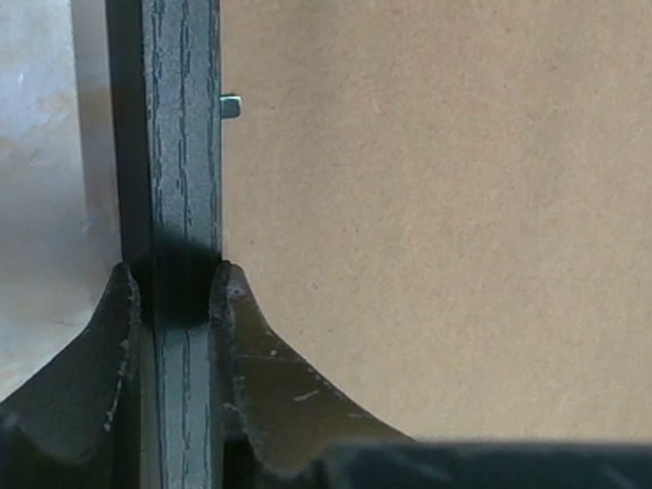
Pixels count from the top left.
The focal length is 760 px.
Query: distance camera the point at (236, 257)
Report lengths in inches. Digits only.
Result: 6.2
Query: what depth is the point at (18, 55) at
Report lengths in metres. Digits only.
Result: 0.121
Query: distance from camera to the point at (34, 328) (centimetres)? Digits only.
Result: 14.2
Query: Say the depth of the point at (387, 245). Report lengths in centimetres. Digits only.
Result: 18.7
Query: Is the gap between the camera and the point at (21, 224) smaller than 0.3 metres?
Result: yes
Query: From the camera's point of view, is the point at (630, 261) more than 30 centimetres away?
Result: no
